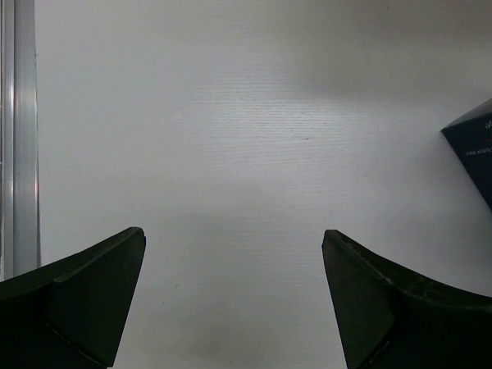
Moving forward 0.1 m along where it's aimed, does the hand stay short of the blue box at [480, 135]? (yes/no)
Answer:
yes
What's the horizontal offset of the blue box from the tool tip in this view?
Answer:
That's 0.228 m to the right.
